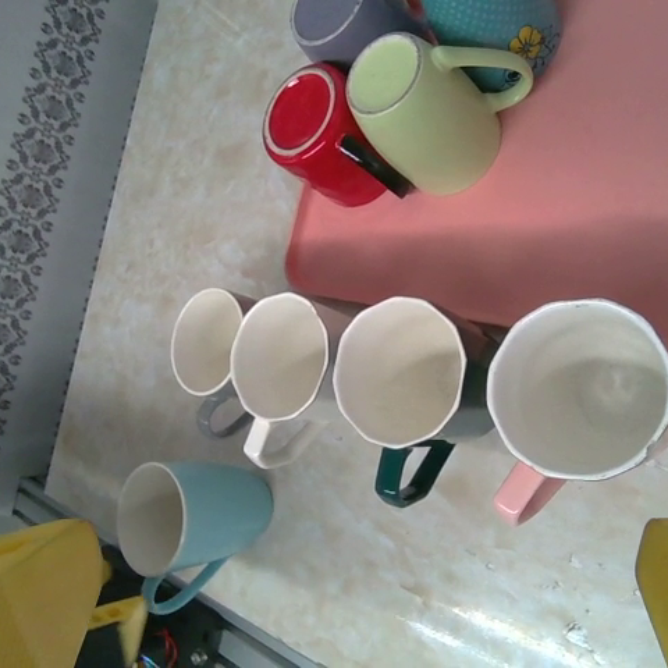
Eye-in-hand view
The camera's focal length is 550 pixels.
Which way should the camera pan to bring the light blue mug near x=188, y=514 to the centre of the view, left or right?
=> left
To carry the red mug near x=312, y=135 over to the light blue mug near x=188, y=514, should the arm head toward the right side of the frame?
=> no
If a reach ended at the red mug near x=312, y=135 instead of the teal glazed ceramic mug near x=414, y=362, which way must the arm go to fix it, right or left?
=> right
